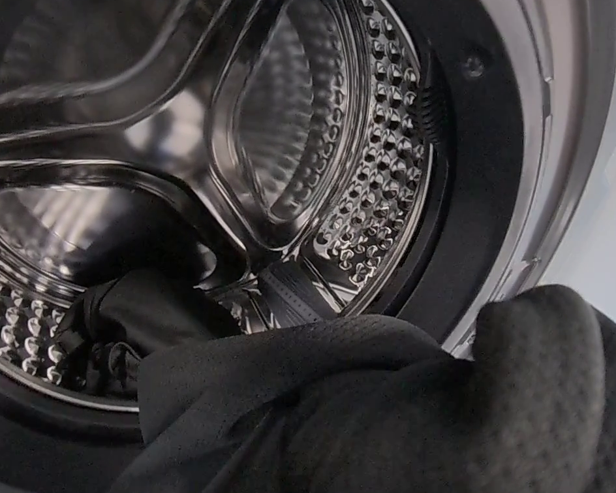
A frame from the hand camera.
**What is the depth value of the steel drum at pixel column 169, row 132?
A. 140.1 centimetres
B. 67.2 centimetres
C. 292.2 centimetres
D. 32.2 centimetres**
D. 32.2 centimetres

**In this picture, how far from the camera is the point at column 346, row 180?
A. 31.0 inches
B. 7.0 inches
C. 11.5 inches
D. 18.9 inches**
D. 18.9 inches

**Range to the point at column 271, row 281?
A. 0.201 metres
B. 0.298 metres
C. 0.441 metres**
C. 0.441 metres

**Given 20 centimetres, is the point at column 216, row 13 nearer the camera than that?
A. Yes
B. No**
B. No

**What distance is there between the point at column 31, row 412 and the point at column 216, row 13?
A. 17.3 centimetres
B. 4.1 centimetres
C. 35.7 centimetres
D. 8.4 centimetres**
C. 35.7 centimetres

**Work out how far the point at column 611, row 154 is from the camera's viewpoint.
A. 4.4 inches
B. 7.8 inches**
B. 7.8 inches

